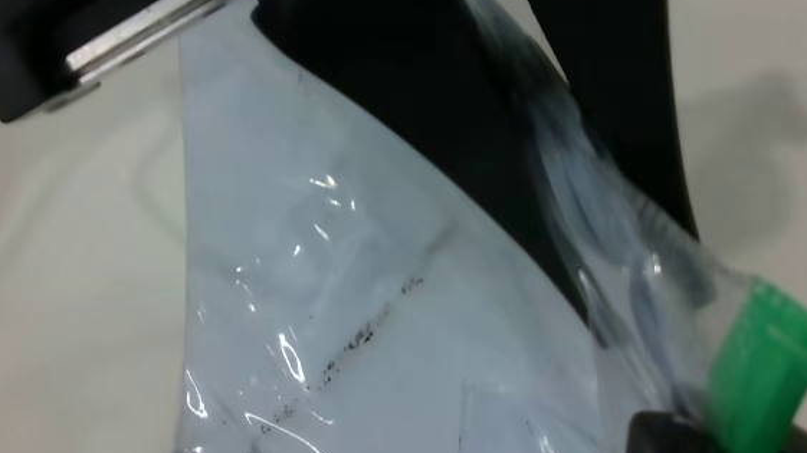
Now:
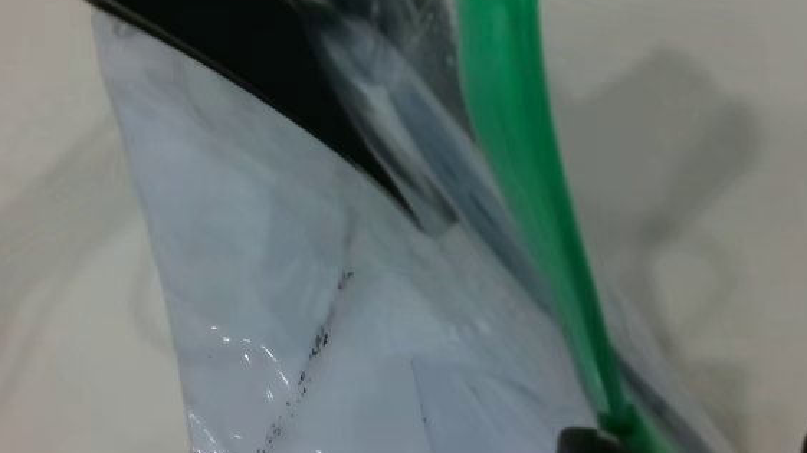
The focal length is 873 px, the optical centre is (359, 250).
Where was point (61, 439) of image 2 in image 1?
[31, 237]
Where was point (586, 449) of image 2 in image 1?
on the gripper
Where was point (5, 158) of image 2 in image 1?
out of view
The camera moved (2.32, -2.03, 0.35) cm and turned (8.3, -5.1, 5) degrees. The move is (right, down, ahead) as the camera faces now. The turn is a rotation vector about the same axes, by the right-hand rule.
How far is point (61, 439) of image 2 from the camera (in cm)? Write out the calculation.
In image 1: (31, 237)
Lens distortion: small
With the camera's turn undone = (31, 237) rotated by (-8.3, 5.1, -5) degrees = (120, 387)
Disparity in x = 120 - 61 = 59 px
Pixels from centre = 120 - 359 = -239 px
Depth = (focal length * move right - pixels from centre * move ahead) / disparity = (873 * 2.32 - (-239) * 0.35) / 59 = (2025.36 - (-83.65)) / 59 = 2109.01 / 59 = 35.7 cm
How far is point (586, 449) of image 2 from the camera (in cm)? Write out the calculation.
In image 1: it moves with the camera, so can't triangulate
Depth ≈ 11.5 cm
